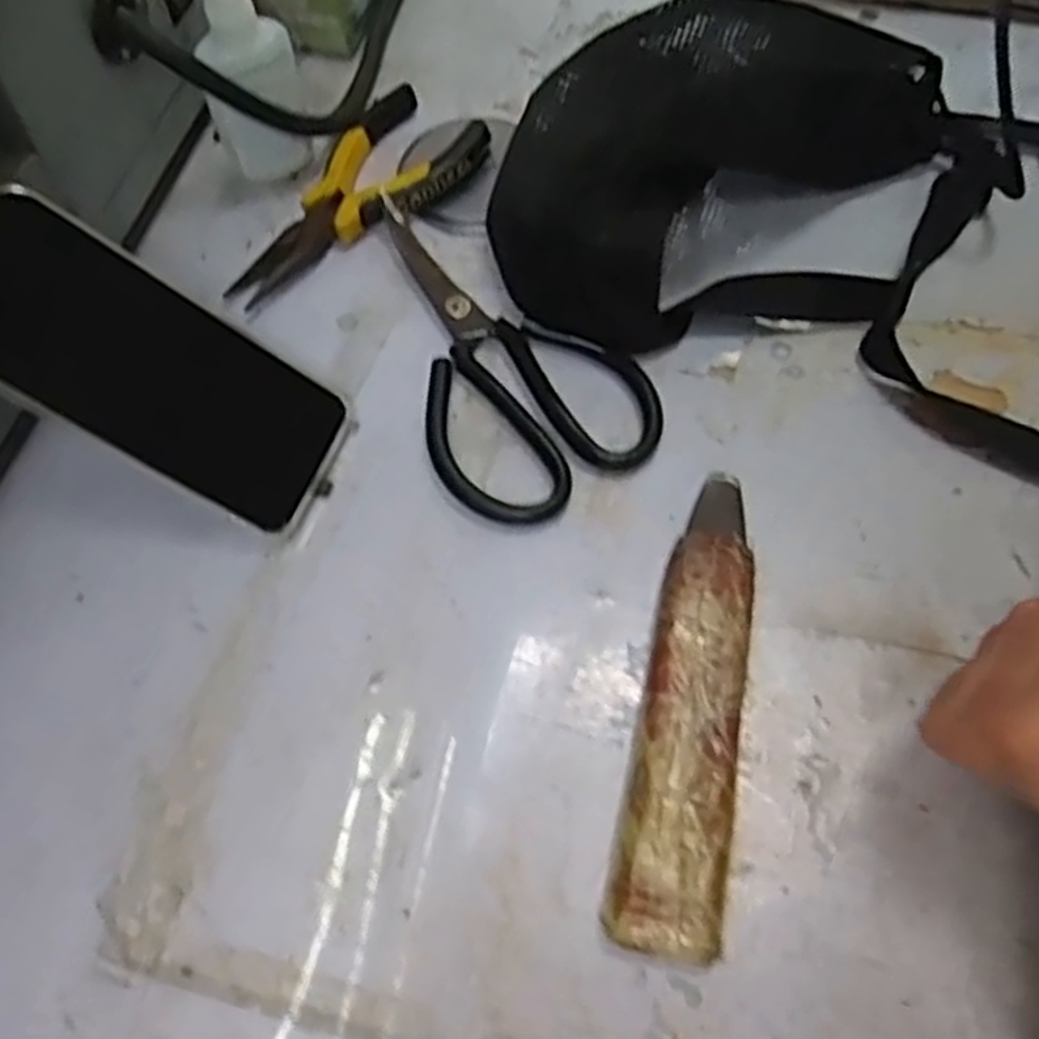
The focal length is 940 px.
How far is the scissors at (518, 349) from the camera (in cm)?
44.6
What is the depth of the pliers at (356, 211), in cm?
48.0
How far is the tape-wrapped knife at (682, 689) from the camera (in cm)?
36.5
